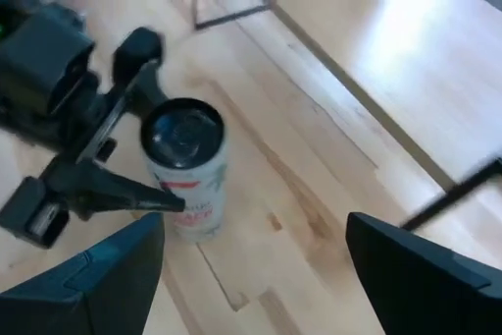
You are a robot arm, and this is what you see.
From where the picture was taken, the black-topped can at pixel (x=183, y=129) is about 21.4 cm away.
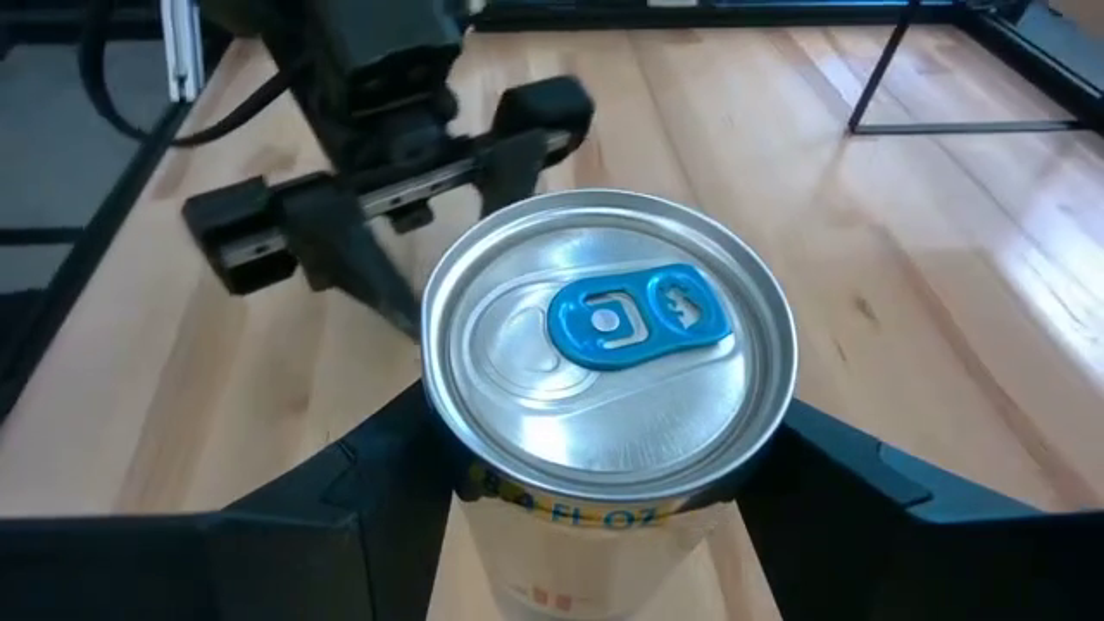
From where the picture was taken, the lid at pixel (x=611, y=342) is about 8.5 cm away.
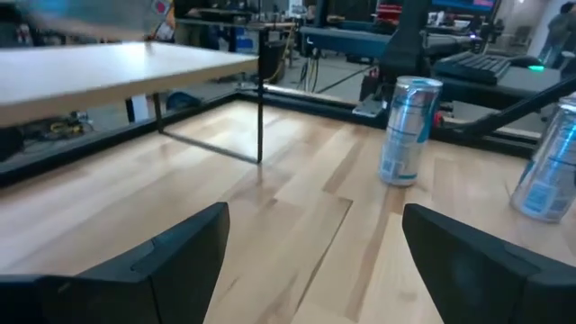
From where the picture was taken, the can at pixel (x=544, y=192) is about 32.4 cm away.
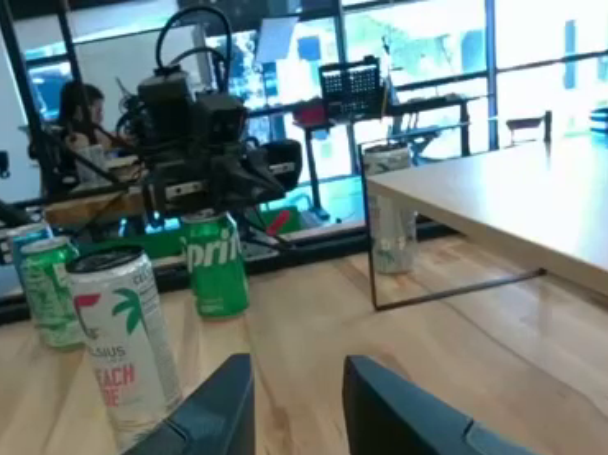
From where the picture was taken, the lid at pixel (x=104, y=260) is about 34.9 cm away.
